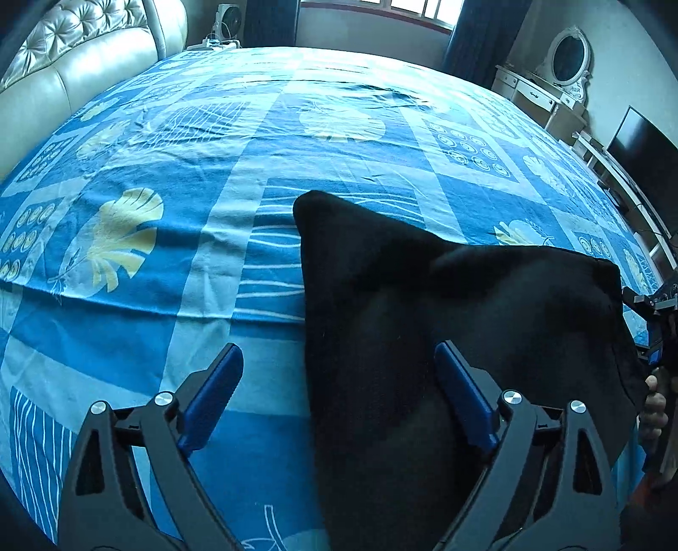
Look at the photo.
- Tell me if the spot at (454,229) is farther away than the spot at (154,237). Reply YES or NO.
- YES.
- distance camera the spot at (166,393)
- 3 in.
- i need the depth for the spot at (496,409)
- 3 in.
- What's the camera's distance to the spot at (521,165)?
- 15 in.
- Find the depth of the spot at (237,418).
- 5 in.
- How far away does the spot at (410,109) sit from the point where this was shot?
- 17 in.
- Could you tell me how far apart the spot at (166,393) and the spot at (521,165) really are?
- 23 in.
